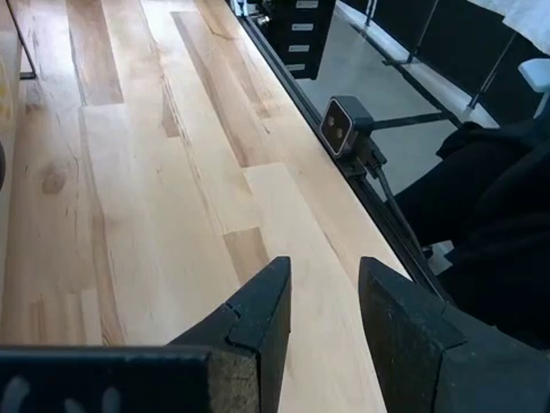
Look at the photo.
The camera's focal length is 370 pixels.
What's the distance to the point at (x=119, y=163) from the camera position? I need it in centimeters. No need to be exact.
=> 34 cm
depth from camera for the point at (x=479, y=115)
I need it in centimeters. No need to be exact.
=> 203 cm
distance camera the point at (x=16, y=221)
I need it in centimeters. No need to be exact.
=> 28 cm
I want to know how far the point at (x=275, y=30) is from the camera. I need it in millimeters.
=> 721 mm
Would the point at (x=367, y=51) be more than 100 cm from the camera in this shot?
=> Yes
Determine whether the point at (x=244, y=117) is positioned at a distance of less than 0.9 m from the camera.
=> Yes
